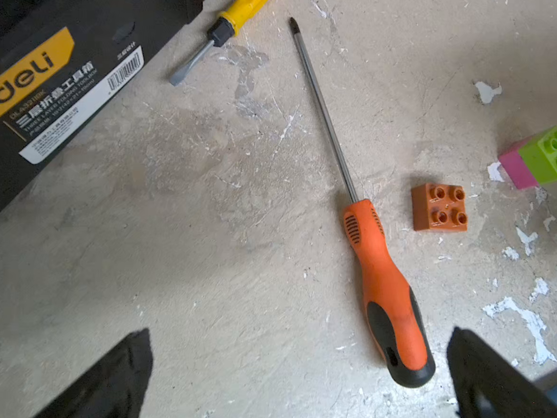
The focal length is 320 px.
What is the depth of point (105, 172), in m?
0.200
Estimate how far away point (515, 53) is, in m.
0.321
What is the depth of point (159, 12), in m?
0.194
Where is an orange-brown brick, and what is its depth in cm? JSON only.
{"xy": [438, 200], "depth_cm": 23.4}
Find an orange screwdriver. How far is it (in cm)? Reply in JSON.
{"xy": [391, 307], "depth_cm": 19.3}
